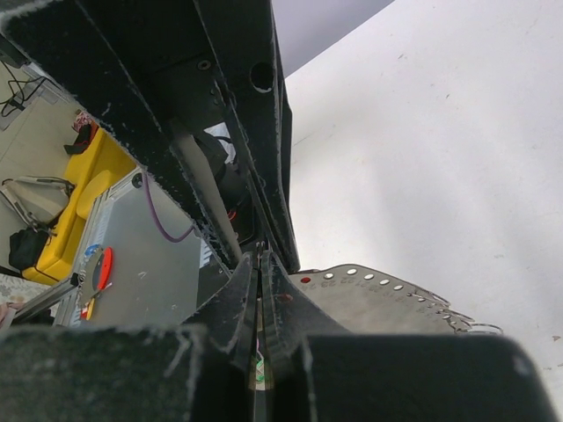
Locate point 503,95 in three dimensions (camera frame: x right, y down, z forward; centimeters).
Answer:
(24.8, -13.0, 43.5)

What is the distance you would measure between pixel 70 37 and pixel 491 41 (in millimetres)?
532

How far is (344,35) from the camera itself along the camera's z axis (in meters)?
0.75

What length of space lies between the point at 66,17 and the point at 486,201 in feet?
1.27

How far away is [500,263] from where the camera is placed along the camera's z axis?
0.34 meters

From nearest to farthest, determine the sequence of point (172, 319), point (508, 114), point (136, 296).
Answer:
point (508, 114)
point (172, 319)
point (136, 296)

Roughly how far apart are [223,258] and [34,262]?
9.037ft

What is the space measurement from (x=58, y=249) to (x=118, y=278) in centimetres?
190.0

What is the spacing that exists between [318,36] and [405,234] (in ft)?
1.63

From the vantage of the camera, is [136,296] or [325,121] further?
[136,296]

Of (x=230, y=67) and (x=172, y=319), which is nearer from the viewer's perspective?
(x=230, y=67)

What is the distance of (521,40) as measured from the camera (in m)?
0.46

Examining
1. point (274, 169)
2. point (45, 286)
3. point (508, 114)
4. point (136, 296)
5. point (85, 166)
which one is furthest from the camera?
point (85, 166)

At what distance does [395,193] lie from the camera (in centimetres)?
45.2

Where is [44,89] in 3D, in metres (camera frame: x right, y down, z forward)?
(-0.481, -0.247, 0.744)

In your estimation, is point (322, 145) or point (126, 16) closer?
point (126, 16)

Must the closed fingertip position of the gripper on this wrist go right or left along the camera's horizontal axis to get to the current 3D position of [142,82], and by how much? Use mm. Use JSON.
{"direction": "left", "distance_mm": 34}

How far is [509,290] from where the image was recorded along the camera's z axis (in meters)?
0.33

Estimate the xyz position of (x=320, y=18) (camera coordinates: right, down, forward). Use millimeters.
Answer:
(73, -364, 723)

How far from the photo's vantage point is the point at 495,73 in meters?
0.46

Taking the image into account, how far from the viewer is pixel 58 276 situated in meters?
2.38

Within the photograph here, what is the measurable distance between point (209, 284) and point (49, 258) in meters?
2.22

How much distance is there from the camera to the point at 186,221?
69.8cm

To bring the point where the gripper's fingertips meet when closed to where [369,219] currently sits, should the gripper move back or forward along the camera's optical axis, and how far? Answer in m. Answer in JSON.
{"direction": "forward", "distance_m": 0.306}

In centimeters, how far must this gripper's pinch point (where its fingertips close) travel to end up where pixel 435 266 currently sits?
27.9

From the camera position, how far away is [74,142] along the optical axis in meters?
3.35

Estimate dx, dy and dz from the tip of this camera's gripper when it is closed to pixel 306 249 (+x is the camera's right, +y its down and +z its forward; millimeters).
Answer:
(39, 30, 339)
